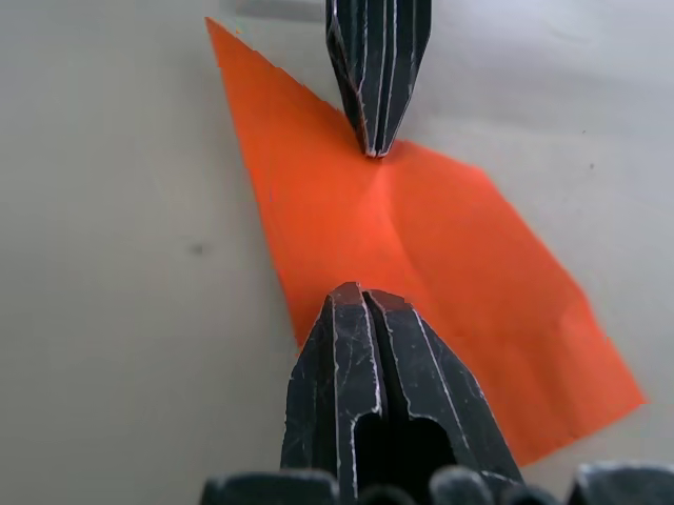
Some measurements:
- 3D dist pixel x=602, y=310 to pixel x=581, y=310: 7 mm.
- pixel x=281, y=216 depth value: 118 mm.
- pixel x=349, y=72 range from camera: 126 mm.
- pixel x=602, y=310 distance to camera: 121 mm.
